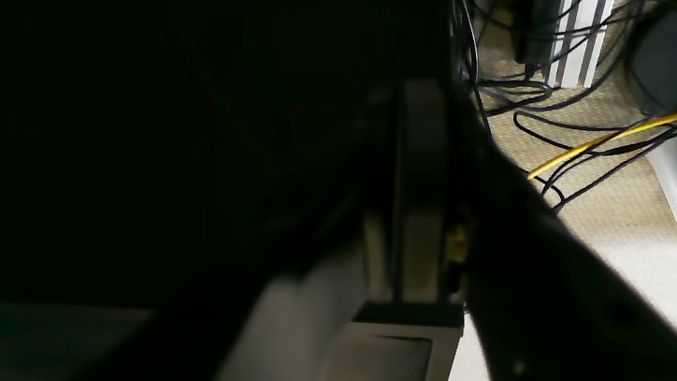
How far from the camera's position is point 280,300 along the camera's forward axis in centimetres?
7.1

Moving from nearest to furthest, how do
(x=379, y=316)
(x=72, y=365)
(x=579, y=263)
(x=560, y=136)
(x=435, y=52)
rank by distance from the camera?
(x=579, y=263)
(x=379, y=316)
(x=72, y=365)
(x=435, y=52)
(x=560, y=136)

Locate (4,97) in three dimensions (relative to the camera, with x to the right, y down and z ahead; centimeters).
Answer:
(-23.1, -6.7, 38.8)

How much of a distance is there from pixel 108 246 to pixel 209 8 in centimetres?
26.2

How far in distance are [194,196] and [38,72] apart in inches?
7.56

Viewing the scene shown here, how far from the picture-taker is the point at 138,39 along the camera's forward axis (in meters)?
0.437

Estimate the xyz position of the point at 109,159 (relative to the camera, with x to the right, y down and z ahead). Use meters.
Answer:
(-0.140, -0.021, 0.341)

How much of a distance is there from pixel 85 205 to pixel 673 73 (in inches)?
27.43

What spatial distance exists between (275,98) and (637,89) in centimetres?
56.5

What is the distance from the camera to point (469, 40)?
63.0cm

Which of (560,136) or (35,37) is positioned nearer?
(35,37)

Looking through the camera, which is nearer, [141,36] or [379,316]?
[379,316]

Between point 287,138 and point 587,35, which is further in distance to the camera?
point 587,35

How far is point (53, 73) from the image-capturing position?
408 millimetres

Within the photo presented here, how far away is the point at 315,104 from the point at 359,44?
9.0 cm

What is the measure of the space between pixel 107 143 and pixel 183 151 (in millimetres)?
51

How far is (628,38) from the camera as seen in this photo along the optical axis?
2.037 ft

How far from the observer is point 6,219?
31.3cm

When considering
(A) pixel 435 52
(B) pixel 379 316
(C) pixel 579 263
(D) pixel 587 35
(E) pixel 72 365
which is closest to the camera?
(C) pixel 579 263

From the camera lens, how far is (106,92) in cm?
38.9

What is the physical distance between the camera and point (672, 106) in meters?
0.663

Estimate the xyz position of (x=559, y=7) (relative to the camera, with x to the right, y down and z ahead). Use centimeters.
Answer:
(26.4, -21.7, 56.0)

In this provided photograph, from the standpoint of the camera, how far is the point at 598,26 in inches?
22.15
